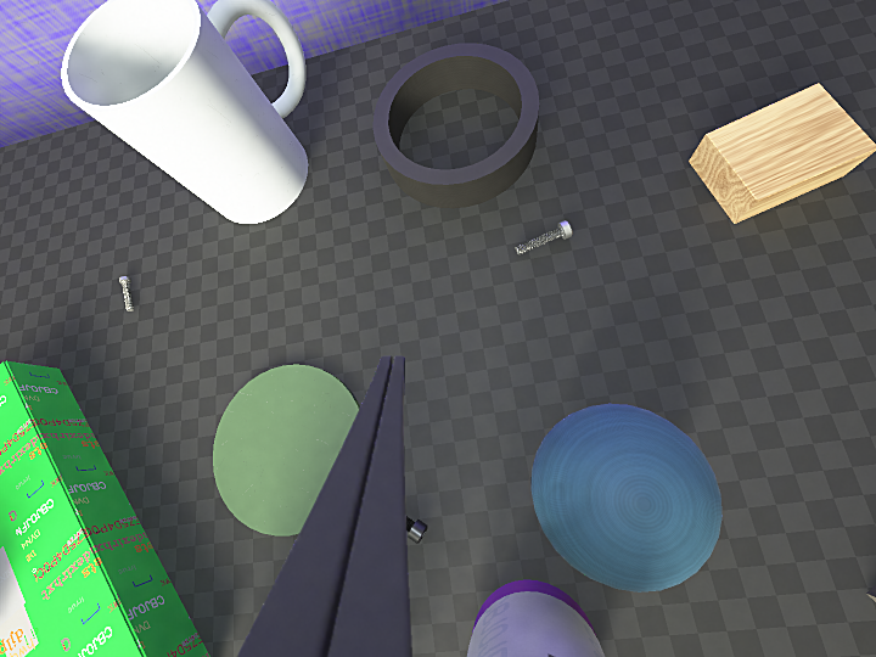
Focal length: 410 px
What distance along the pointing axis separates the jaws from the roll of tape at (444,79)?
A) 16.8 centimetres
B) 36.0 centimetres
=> A
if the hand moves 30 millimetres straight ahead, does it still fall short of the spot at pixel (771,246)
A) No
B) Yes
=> B
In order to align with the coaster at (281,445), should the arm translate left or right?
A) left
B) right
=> A
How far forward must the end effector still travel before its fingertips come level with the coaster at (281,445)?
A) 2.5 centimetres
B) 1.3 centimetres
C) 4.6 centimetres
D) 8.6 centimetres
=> C
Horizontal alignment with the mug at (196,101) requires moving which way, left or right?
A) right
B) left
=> B
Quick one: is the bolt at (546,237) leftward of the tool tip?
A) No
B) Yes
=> A
